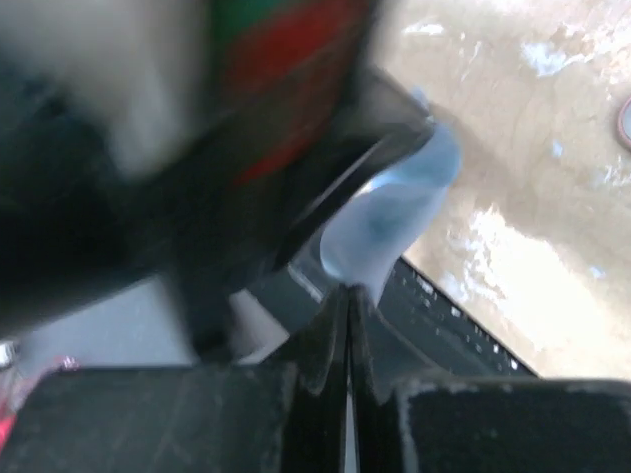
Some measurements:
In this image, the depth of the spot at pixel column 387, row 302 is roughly 29.5 cm.
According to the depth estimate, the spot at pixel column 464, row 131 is 24.6 cm from the camera.
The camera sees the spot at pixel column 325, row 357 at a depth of 8.4 cm.
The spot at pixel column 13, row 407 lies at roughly 63.8 cm from the camera.
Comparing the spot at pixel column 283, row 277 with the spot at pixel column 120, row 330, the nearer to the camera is the spot at pixel column 283, row 277.
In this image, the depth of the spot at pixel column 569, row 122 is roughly 21.6 cm.
